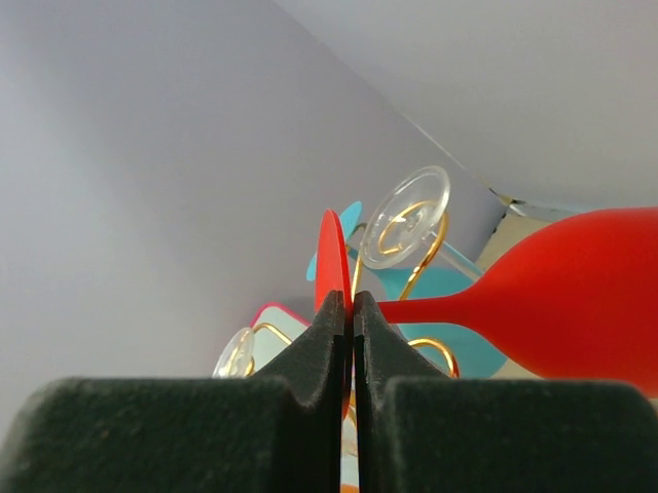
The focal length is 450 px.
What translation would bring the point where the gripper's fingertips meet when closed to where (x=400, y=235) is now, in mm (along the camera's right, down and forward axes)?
(34, -24, 104)

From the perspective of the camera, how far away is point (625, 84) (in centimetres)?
33.6

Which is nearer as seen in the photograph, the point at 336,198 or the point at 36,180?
the point at 36,180

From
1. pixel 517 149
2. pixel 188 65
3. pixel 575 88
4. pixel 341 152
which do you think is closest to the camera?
pixel 575 88

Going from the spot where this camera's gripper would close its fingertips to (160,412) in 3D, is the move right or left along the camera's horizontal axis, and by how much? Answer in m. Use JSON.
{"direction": "left", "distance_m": 0.019}

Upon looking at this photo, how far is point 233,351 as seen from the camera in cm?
35.4

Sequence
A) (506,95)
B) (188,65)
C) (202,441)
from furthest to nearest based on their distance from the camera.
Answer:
(188,65) → (506,95) → (202,441)

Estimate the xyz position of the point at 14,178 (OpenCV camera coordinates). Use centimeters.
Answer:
(-38.0, -8.3, 56.0)

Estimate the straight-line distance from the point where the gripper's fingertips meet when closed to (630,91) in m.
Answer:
0.331

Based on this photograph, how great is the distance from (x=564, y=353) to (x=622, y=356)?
0.017 m

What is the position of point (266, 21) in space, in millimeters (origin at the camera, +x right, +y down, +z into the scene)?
(-83, -302, 606)

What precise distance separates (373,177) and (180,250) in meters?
0.302

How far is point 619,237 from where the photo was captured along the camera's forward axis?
13.8cm

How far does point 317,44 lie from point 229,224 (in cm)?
28.0

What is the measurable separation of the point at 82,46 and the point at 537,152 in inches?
22.27

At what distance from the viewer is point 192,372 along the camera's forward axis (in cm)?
66.1

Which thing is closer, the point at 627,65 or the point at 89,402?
the point at 89,402

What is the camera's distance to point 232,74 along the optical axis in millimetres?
607

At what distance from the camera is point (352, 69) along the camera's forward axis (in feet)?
2.112

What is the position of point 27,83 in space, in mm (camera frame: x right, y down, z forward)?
(-357, -193, 549)

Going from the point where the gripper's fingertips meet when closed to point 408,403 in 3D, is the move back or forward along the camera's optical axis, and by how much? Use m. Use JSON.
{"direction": "back", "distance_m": 0.117}

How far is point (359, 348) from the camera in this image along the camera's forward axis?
9.5 centimetres

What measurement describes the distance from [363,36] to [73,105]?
1.193 ft

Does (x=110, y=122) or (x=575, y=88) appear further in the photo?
(x=110, y=122)

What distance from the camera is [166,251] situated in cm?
62.1

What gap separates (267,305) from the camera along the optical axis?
65.8 centimetres

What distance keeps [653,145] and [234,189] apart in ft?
1.609
